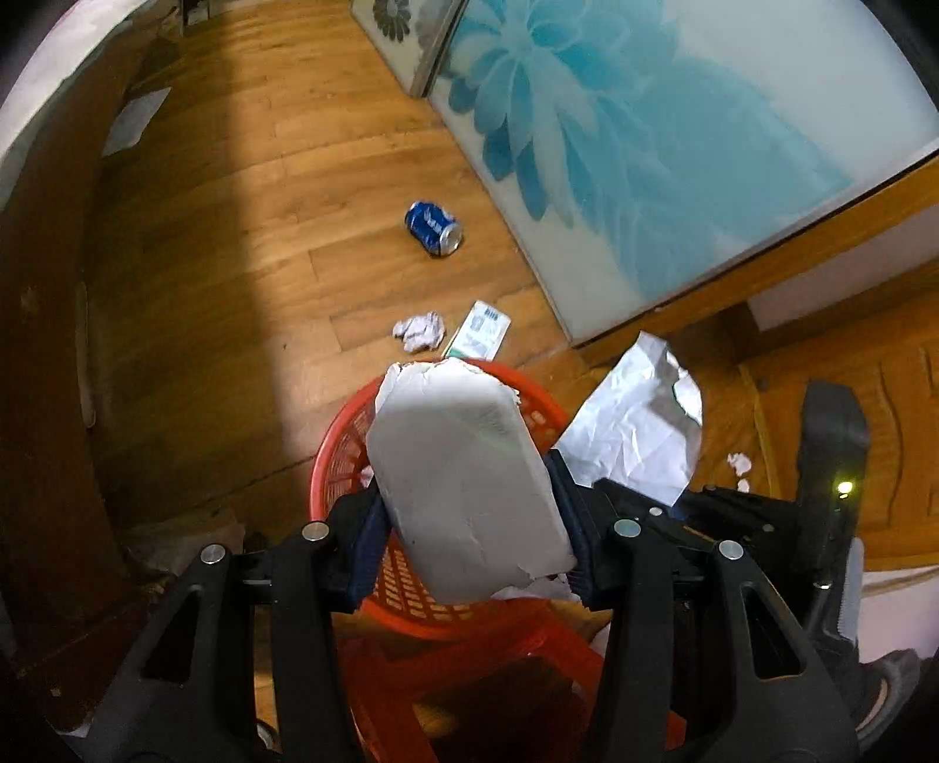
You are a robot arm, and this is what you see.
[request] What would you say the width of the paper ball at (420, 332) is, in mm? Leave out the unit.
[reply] 81
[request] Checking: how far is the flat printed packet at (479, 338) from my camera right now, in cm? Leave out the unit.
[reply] 62.1
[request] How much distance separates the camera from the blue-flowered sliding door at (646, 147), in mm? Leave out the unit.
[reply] 366
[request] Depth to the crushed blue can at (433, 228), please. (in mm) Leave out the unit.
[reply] 592
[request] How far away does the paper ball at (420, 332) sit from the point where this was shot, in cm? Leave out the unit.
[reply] 56.7
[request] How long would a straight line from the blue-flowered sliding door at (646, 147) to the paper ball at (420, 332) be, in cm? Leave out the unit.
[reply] 44.0
